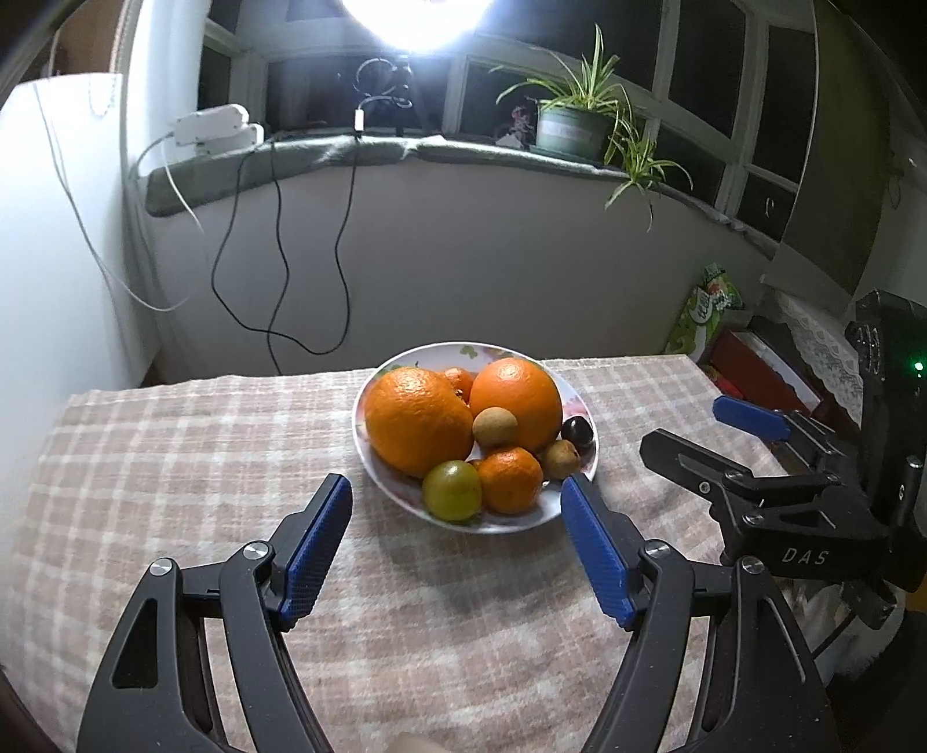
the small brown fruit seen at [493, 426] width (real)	1.1in.
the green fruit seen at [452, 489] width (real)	1.2in.
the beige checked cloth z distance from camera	8.3in.
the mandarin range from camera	7.5in.
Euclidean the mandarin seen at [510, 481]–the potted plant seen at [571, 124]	24.6in.
